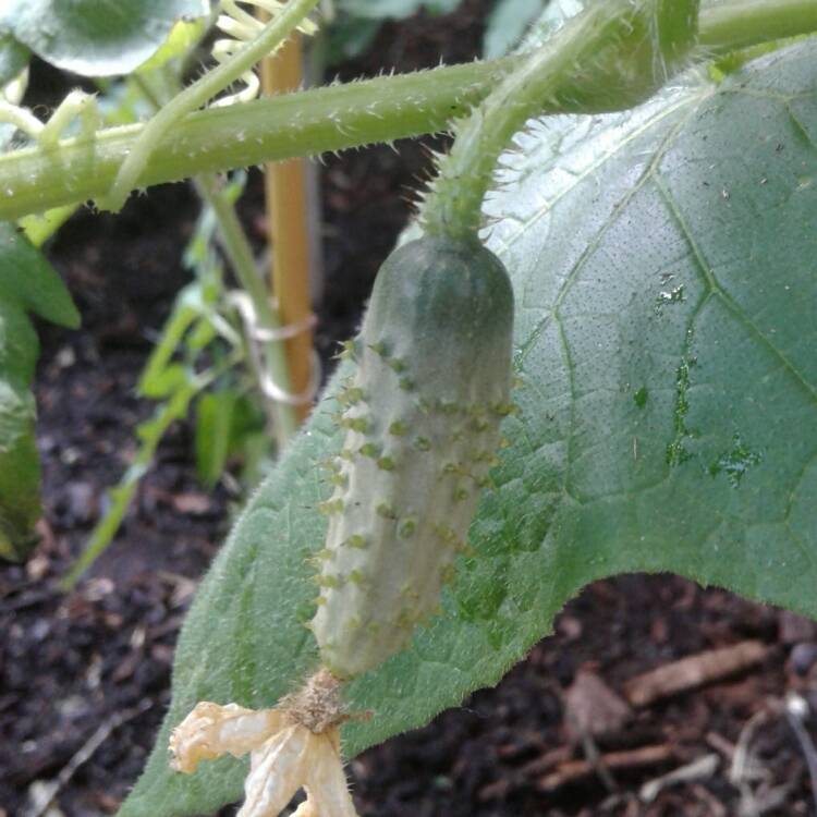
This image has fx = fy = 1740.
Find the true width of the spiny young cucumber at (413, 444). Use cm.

~2 centimeters

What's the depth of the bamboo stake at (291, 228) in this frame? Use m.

~0.39 meters

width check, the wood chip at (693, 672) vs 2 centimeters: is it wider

Nope

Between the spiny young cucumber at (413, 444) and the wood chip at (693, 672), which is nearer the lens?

The spiny young cucumber

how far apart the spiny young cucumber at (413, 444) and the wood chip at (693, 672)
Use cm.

~20 centimeters

